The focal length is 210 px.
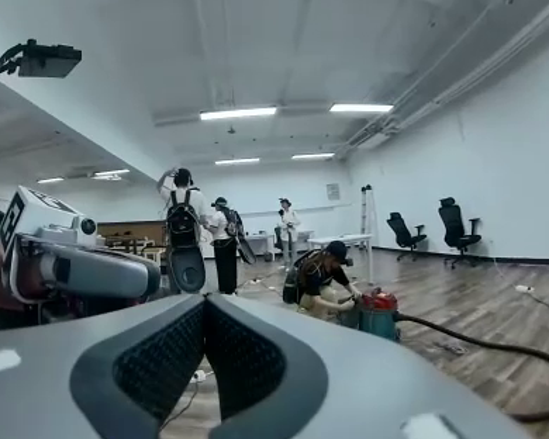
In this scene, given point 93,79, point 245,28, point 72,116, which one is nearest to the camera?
point 72,116

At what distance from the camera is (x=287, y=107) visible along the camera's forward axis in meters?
4.20

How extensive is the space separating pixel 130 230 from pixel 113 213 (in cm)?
90.8

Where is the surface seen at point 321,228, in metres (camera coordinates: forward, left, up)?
(6.335, -1.340, -0.265)

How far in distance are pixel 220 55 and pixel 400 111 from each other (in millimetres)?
3761

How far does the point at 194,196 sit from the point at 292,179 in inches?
172.38

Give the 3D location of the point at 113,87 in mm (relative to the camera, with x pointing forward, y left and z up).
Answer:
(2144, 2213, 1904)

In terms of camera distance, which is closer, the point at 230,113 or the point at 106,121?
the point at 106,121

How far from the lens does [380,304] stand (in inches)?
64.69

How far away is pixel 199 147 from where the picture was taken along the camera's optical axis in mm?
5245

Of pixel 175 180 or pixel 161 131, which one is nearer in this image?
pixel 175 180

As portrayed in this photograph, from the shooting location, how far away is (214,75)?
301.8 centimetres

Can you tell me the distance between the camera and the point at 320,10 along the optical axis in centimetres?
218.1

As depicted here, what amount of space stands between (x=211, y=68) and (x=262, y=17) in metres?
1.15

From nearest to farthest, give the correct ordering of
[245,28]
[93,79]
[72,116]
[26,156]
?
[72,116] < [93,79] < [245,28] < [26,156]

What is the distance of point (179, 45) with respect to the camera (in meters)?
2.26

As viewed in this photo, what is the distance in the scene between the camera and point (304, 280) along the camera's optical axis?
2.16m

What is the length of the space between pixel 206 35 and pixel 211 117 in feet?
4.03

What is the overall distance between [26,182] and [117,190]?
3.20 m

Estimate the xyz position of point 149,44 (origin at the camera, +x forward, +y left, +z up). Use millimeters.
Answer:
(2062, 1585, 2466)

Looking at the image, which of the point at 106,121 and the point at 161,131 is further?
the point at 161,131

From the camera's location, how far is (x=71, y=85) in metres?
1.31

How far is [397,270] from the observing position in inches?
155.88
